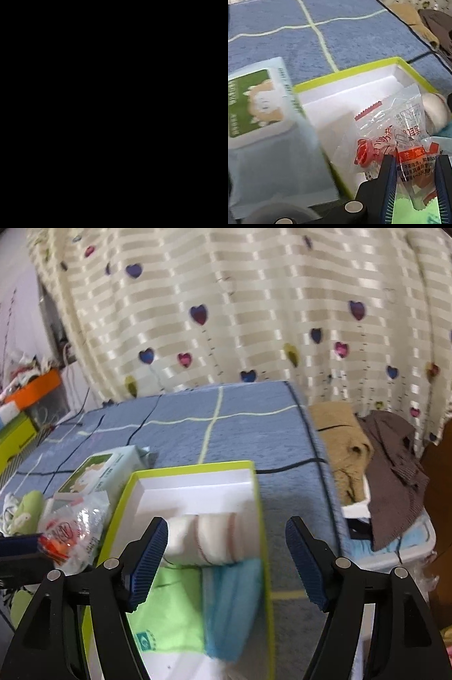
Depth-wise, the point at 281,27 exceeds the green-rimmed box @ 354,76 by 109 mm.
The camera is separated from the point at 358,14 by 437 mm.
In camera coordinates, the point at 407,142 has a depth of 124 mm.
Of the point at 301,77 and the point at 420,205, the more remote from the camera is the point at 301,77.
The point at 436,20 has a depth from the camera of 798 mm.
